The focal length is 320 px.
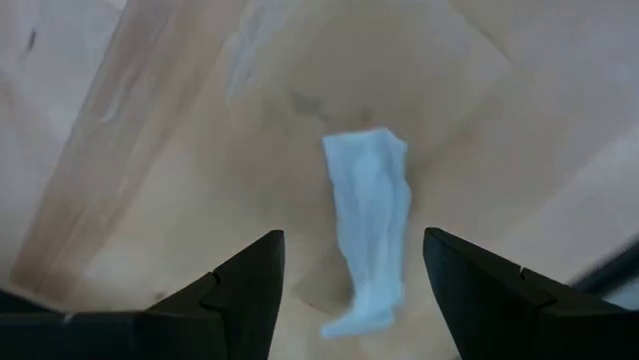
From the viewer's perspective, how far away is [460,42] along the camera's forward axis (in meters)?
0.089

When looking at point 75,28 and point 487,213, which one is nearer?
point 75,28

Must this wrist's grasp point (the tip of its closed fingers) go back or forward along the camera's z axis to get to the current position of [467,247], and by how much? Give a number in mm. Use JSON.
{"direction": "back", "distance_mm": 23}

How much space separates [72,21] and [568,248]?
182 millimetres

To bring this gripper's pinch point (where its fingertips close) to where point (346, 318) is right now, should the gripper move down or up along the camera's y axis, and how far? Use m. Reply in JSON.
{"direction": "down", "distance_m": 0.040}

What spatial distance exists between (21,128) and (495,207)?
0.159 meters

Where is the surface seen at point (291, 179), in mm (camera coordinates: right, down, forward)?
(-11, -1, 109)

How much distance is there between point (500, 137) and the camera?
103mm

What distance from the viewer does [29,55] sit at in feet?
0.295

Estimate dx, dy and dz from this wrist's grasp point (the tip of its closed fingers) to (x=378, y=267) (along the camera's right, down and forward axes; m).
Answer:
(0.012, 0.013, 0.015)

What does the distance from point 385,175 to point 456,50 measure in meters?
0.042

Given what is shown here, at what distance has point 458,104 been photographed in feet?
0.319

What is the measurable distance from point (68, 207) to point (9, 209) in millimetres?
21

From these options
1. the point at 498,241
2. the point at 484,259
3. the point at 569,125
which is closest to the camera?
the point at 484,259

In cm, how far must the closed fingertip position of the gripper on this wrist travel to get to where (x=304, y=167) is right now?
2.9

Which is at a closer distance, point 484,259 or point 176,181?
point 484,259

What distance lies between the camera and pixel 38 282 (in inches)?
5.15

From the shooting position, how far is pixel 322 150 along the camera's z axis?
0.104 m

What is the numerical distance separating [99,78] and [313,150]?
66 mm

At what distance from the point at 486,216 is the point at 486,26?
0.064m

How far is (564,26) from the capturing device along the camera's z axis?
0.287ft

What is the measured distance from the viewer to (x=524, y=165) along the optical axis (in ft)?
0.353

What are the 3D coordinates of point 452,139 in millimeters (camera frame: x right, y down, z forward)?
(42, -14, 103)

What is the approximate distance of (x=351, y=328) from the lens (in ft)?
0.468

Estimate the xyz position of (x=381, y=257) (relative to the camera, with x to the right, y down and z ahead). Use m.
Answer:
(0.023, 0.028, 0.122)

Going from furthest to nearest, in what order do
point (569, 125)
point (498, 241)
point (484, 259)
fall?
point (498, 241), point (569, 125), point (484, 259)

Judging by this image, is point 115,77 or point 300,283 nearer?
point 115,77
